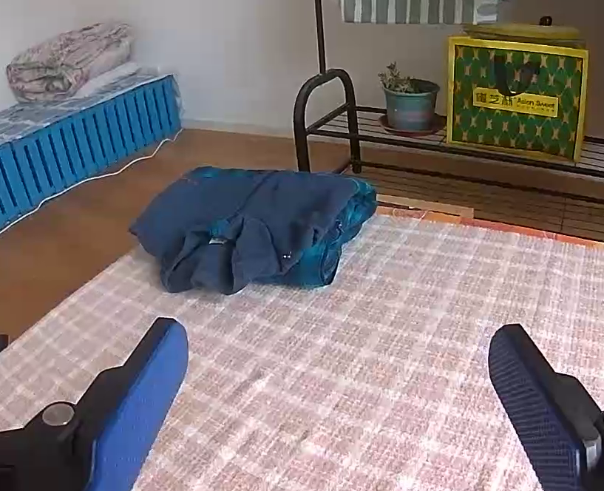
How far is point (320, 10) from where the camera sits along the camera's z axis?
114.0cm

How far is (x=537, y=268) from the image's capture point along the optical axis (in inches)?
19.65

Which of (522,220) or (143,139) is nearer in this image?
(522,220)

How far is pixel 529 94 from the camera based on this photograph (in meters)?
0.866

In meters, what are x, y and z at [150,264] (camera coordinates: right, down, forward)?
(-0.230, 0.032, 0.665)

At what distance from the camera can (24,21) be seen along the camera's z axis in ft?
6.671

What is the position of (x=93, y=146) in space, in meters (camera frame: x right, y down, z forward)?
(-0.916, -0.412, 1.805)

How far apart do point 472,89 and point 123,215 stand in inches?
45.54

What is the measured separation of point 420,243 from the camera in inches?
23.04

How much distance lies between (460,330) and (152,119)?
1946 millimetres

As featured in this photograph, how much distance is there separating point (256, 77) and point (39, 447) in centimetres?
190.8

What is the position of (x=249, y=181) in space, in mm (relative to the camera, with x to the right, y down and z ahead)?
(-78, -94, 670)

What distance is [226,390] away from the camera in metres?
0.428

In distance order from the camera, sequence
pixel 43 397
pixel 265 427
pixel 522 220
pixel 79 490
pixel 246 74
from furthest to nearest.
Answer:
pixel 246 74 > pixel 522 220 > pixel 43 397 > pixel 265 427 > pixel 79 490

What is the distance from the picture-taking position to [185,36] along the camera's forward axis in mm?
1904

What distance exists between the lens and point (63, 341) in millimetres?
535

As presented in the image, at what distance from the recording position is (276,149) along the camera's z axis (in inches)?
70.84

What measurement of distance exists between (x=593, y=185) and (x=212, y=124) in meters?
1.663

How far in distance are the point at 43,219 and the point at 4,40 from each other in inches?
53.10

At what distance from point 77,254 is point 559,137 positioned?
1.363 m

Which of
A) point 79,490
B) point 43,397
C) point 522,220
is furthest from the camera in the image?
point 522,220

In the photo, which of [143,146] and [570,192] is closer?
[570,192]

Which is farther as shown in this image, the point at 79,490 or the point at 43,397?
the point at 43,397
